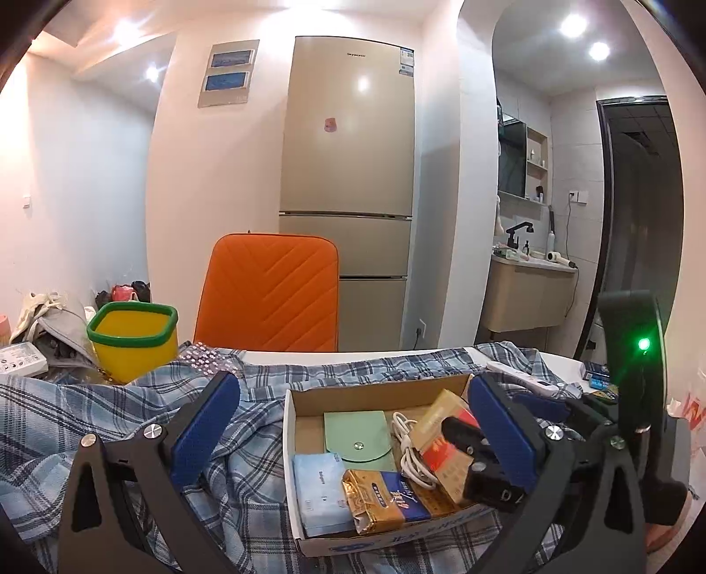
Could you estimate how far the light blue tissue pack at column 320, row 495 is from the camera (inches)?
6.4 inches
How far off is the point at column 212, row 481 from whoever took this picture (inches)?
6.5 inches
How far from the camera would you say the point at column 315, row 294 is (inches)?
23.4 inches
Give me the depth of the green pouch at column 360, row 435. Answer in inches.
10.2 inches
